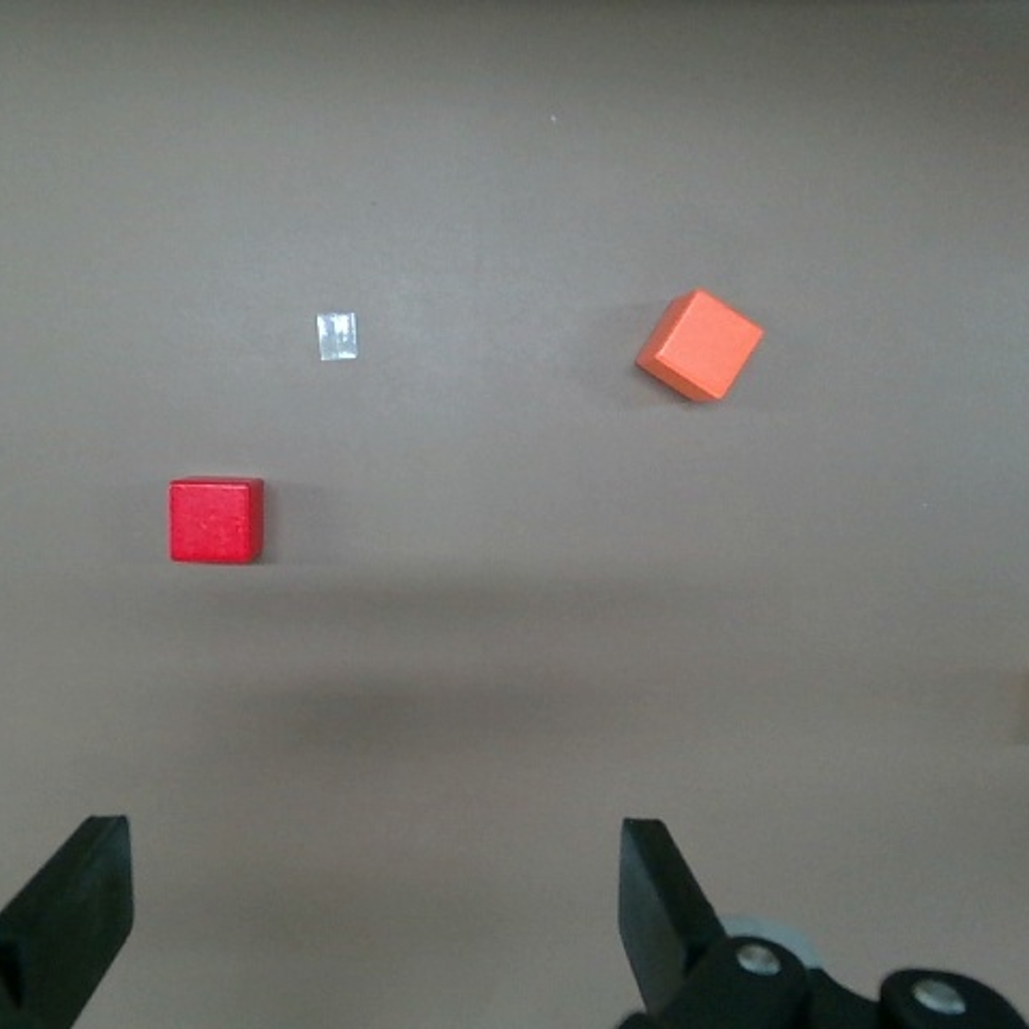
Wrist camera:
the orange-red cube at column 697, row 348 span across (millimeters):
55
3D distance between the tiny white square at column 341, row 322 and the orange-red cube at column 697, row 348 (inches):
9
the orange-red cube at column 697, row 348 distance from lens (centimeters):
50
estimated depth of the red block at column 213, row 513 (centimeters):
50
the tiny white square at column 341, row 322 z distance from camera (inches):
21
